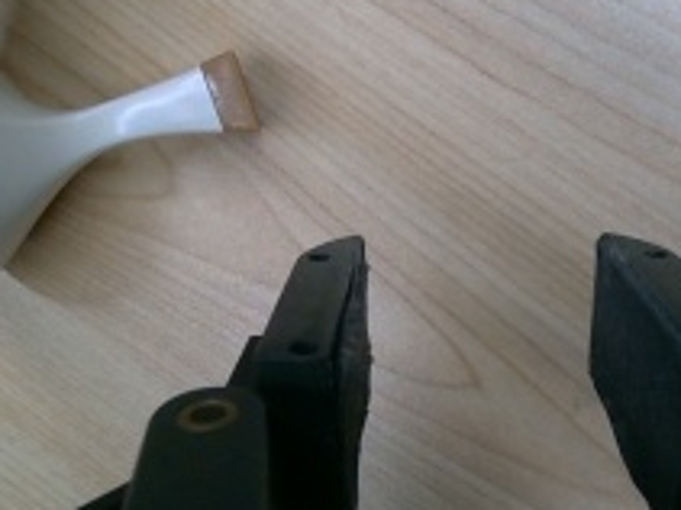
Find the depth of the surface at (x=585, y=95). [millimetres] 135 mm
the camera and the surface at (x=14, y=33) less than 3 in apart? no
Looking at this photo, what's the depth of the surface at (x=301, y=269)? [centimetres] 9.4 cm
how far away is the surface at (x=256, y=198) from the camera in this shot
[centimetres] 15.1 cm
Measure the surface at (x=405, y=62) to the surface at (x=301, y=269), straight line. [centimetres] 6.7 cm
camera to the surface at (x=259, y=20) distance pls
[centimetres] 14.9 cm
